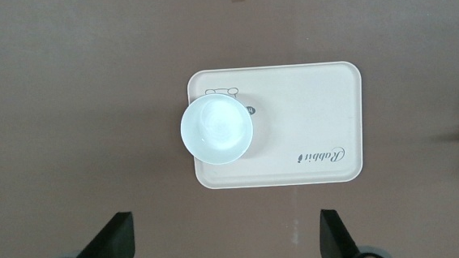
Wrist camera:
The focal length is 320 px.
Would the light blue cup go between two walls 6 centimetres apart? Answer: no
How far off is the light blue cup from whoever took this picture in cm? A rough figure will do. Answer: 56
